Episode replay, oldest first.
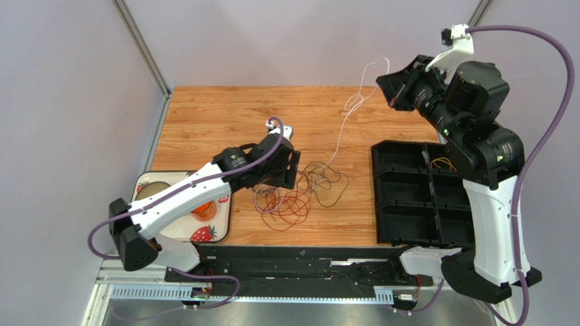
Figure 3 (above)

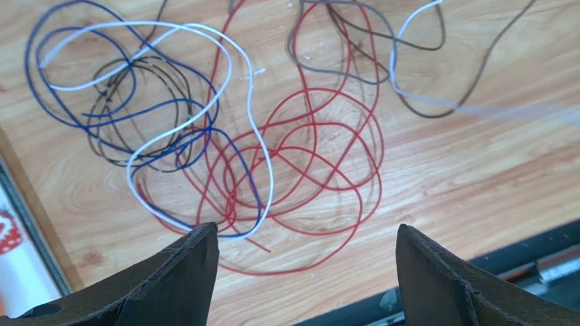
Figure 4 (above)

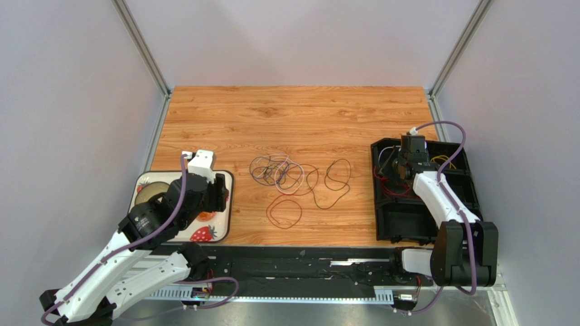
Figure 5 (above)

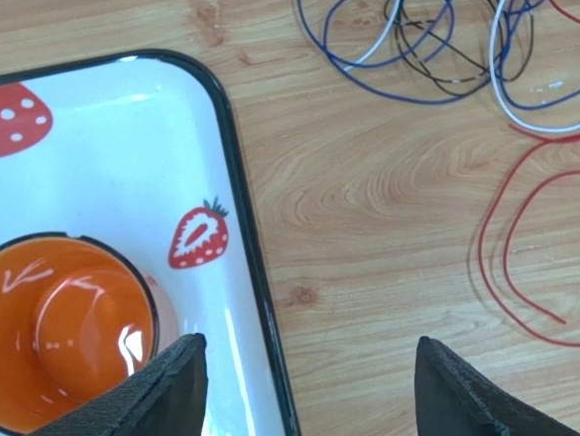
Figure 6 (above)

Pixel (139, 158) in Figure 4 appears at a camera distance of 321 millimetres.
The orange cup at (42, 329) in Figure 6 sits 344 millimetres from the camera.
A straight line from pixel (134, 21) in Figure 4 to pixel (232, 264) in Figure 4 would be 199 millimetres long.
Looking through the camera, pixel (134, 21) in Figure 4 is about 305 millimetres away.
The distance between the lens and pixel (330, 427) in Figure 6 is 350 millimetres.
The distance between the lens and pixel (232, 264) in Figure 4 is 341 millimetres.
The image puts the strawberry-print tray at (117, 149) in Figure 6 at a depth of 371 millimetres.
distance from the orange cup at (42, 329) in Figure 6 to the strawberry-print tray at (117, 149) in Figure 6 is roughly 107 millimetres
